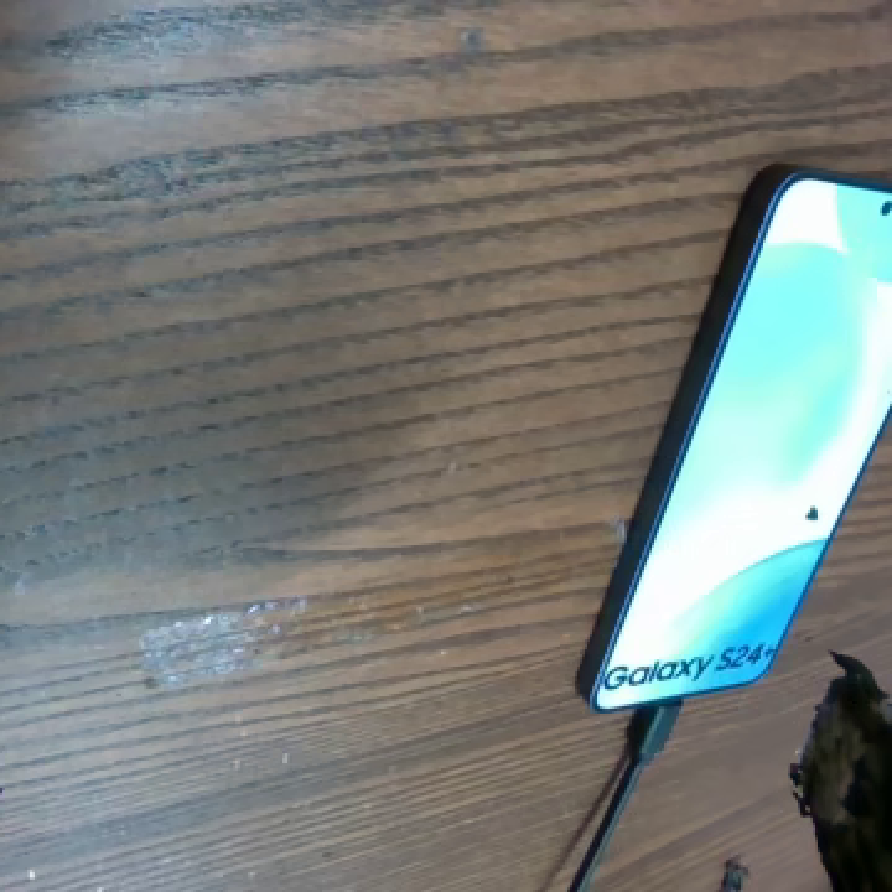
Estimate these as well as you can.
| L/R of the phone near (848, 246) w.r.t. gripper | right |
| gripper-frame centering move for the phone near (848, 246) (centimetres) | 12 right; 3 up |
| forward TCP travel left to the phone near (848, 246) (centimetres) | 12 |
